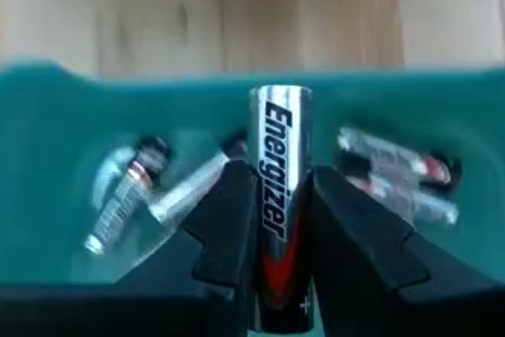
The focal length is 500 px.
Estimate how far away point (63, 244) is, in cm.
19.3
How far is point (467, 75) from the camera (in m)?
0.169
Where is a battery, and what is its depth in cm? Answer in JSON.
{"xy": [279, 125], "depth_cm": 9.2}
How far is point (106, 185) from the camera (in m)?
0.205
